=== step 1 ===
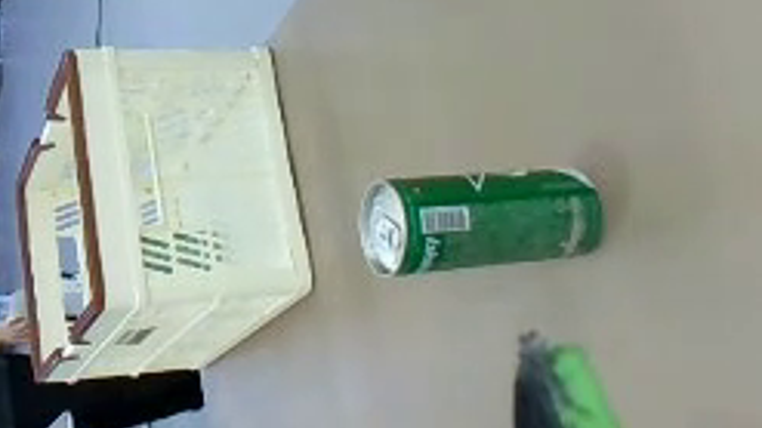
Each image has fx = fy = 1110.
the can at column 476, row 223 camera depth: 57.3 cm
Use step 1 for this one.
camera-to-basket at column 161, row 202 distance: 98.5 cm
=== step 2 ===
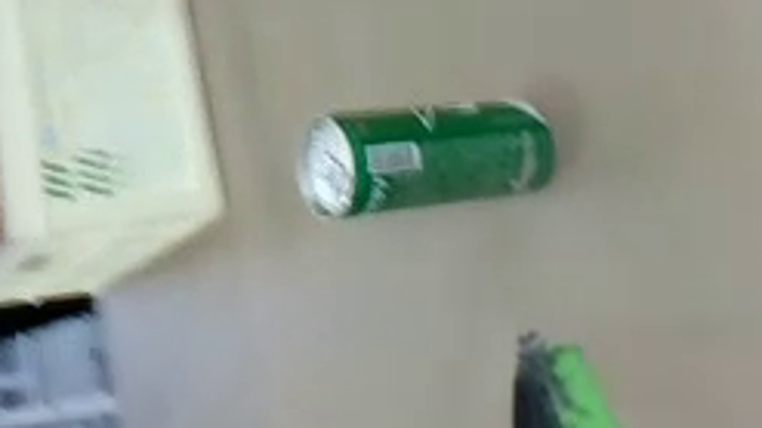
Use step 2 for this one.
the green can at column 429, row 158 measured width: 4.8 cm
